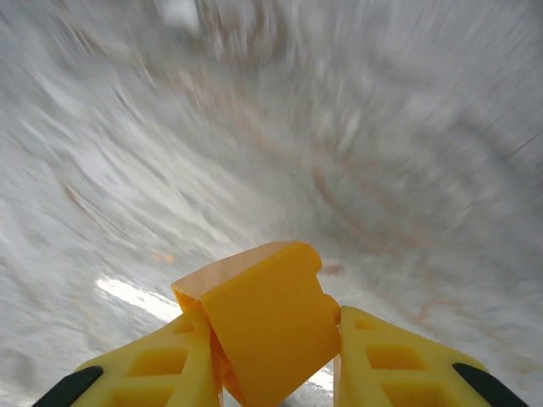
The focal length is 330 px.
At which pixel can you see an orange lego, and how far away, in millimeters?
[265, 297], 79 millimeters

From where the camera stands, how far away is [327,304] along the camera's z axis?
87mm

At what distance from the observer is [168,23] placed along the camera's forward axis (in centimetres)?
16.8

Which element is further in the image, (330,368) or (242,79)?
(242,79)

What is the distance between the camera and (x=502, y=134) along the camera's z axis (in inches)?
5.98

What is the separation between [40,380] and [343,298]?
17.1 cm

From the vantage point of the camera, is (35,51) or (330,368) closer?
(330,368)

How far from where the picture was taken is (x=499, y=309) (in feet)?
0.505

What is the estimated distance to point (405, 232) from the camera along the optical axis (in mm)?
158

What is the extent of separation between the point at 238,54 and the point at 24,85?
0.119 meters

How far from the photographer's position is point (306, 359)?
82 millimetres

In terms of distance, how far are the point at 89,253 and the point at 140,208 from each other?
0.038 metres

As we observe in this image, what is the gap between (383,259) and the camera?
0.522ft

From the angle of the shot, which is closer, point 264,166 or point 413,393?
point 413,393

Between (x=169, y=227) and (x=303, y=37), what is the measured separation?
116 millimetres

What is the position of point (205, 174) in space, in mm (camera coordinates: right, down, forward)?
(-34, -15, 168)

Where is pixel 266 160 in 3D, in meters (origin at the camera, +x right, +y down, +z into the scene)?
(-0.003, -0.021, 0.164)

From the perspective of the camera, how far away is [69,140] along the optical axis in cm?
17.6
